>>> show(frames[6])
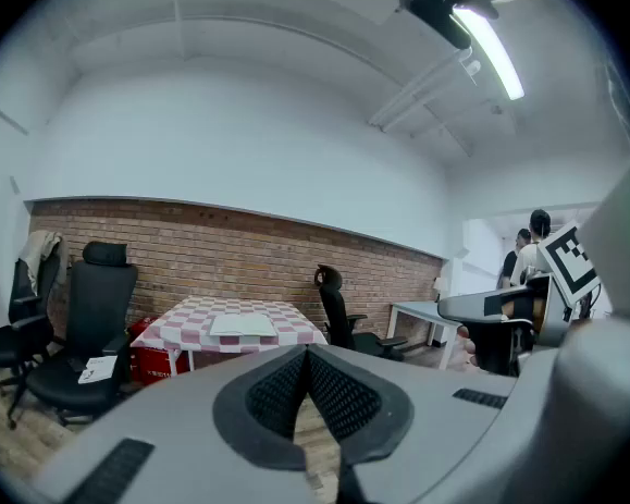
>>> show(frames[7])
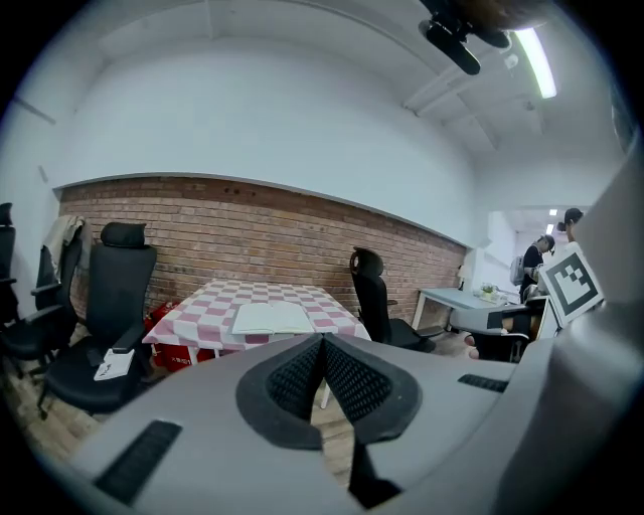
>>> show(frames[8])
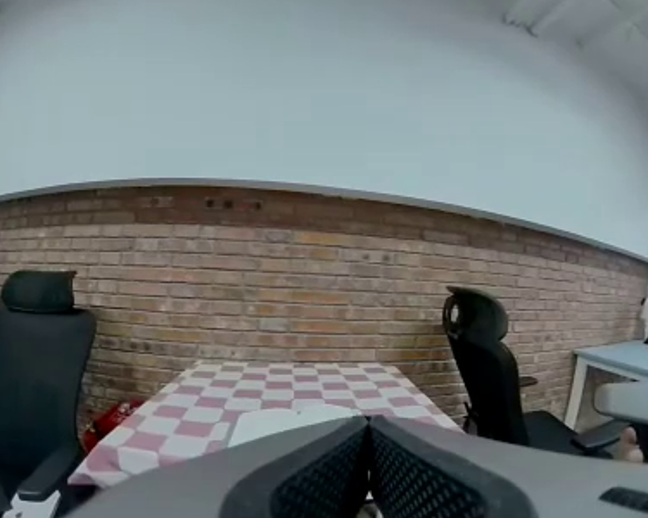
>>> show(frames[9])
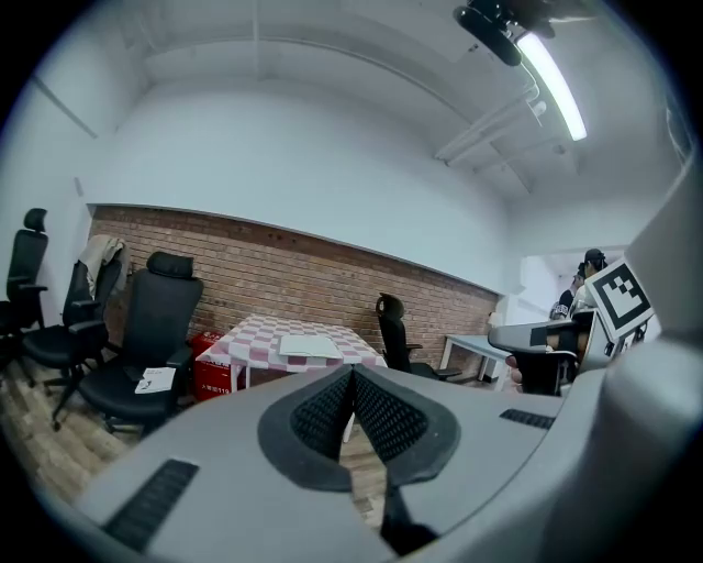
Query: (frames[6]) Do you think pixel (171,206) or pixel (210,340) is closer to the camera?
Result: pixel (210,340)
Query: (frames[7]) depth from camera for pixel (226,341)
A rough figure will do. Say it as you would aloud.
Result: forty-five centimetres
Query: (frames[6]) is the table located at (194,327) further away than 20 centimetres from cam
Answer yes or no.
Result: yes
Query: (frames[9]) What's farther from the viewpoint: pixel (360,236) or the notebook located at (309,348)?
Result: pixel (360,236)
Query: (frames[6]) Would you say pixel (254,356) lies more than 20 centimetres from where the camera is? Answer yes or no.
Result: no
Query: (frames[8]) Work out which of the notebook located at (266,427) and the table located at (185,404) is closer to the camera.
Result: the notebook
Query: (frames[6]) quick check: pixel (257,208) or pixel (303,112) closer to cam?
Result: pixel (257,208)
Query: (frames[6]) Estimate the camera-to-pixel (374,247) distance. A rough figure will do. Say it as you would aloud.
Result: one hundred seventy-three centimetres
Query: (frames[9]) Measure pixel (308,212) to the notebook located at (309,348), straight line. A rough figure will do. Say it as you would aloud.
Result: ninety-four centimetres
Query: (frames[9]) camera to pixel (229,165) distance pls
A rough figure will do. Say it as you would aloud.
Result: ninety-five centimetres
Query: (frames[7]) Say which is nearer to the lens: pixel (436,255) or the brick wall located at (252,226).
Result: the brick wall located at (252,226)
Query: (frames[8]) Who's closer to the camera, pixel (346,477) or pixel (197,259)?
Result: pixel (346,477)
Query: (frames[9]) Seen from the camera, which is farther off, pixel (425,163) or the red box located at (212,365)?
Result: pixel (425,163)
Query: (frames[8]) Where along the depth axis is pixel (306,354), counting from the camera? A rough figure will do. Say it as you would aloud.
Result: one hundred centimetres
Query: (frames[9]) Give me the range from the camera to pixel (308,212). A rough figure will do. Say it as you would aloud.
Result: one hundred sixteen centimetres
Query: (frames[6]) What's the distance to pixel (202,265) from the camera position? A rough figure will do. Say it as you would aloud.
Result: one hundred seven centimetres
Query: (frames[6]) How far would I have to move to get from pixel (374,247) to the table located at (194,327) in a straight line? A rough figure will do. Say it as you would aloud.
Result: one hundred sixty-nine centimetres
